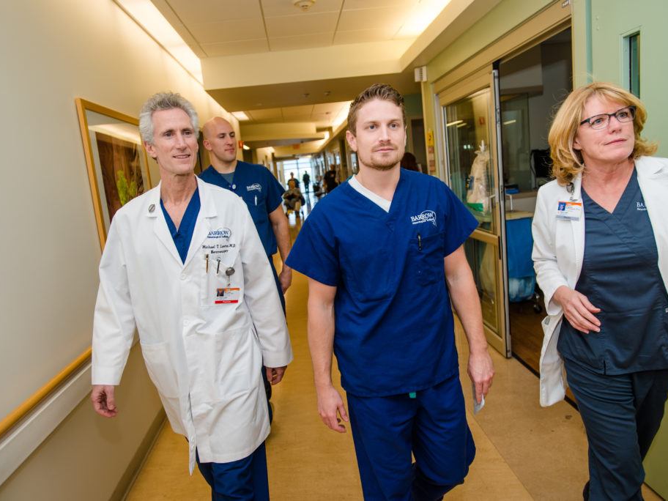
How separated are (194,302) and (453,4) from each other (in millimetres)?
2983

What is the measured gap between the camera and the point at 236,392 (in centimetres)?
169

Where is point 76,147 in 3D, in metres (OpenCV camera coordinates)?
(-1.36, -0.54, 2.45)

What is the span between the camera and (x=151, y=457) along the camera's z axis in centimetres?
279

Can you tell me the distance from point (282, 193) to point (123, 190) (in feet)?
3.44

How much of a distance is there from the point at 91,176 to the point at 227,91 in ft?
11.0

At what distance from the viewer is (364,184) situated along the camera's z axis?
1581 mm

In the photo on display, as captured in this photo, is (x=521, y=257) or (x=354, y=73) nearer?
(x=521, y=257)

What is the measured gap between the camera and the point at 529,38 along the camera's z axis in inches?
109

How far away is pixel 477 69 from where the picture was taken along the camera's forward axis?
352 cm

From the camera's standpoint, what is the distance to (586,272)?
159cm

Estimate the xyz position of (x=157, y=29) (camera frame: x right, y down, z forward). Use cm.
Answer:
(-157, -196, 412)

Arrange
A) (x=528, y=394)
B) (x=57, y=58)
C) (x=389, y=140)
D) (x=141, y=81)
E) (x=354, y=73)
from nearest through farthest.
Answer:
(x=389, y=140) < (x=57, y=58) < (x=528, y=394) < (x=141, y=81) < (x=354, y=73)

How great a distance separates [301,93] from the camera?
20.3ft

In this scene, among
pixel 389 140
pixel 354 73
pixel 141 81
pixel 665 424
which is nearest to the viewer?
pixel 389 140

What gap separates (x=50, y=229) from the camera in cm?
205

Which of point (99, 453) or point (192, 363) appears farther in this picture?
point (99, 453)

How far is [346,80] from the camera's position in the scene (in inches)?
217

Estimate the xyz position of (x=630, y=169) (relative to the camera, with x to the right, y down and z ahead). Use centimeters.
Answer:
(100, -27, 156)

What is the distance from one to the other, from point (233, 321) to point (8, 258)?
0.86m

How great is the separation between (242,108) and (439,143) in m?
3.52

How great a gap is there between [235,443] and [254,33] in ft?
13.1
